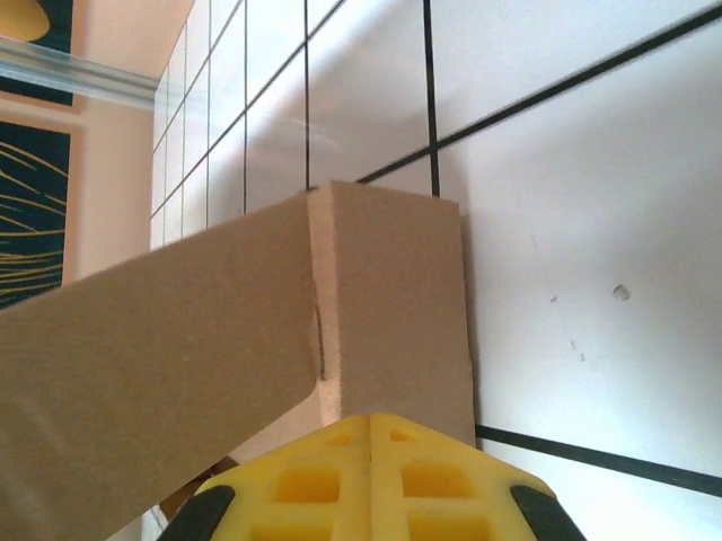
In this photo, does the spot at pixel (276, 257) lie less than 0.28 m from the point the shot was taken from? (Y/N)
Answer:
Y
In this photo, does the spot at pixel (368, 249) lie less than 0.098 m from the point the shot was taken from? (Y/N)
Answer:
N
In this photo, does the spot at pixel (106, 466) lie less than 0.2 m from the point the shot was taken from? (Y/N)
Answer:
Y
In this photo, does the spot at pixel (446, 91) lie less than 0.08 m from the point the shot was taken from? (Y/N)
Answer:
N
